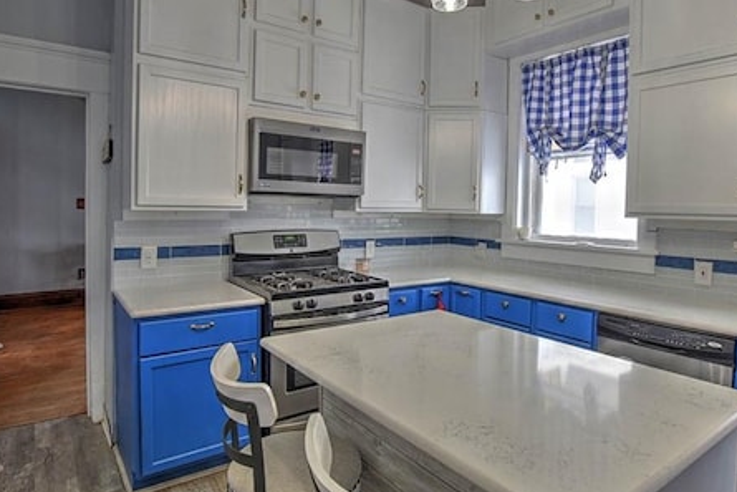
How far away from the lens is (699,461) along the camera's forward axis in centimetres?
115

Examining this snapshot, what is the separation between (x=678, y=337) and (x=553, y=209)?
141cm

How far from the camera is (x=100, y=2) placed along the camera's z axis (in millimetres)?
2834

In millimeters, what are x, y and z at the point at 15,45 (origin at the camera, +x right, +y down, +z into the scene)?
(-1893, -1078, 2610)

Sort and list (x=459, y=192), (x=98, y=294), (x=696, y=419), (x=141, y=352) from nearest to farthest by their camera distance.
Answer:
(x=696, y=419), (x=141, y=352), (x=98, y=294), (x=459, y=192)

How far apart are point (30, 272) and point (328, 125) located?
503cm

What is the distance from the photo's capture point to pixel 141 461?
2.33 m

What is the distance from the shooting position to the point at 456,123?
11.4 ft

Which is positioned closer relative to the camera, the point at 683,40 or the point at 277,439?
the point at 277,439

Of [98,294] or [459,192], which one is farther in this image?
[459,192]

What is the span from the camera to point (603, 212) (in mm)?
3173

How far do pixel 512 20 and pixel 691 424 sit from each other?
2.77 meters

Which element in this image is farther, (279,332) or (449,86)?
(449,86)

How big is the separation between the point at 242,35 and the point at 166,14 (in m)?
0.40

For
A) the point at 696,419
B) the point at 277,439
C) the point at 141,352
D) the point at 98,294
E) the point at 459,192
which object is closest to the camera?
the point at 696,419

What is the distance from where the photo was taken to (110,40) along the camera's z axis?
9.41 feet

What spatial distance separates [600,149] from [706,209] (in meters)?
0.81

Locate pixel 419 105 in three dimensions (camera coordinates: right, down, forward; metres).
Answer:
(0.36, -1.00, 3.48)

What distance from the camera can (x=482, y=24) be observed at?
336 centimetres

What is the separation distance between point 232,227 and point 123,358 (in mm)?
970

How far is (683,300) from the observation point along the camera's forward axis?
8.79 feet

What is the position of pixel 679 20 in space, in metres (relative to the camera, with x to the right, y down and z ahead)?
(1.51, -1.10, 2.40)

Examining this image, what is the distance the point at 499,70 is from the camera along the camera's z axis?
3495 millimetres
